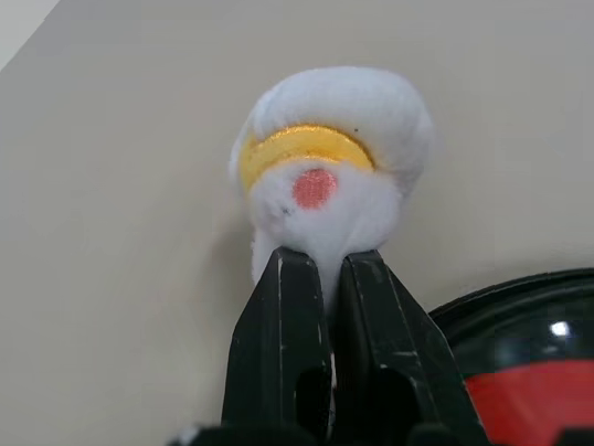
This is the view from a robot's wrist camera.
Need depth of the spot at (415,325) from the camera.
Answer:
70mm
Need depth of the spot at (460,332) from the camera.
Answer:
111mm
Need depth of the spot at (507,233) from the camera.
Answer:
131mm
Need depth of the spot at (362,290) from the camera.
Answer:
74mm
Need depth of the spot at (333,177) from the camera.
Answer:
88mm
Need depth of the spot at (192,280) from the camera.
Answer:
165mm
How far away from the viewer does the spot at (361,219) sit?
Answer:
88mm
